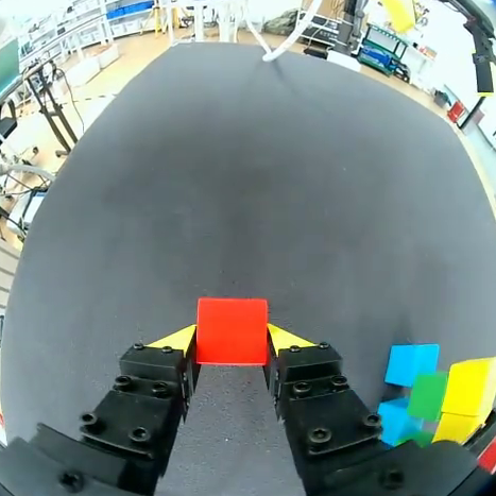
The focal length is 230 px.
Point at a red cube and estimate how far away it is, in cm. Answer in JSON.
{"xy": [232, 322], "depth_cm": 8.9}
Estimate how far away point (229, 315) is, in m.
0.090
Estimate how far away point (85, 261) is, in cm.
13.9
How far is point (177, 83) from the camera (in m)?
0.229
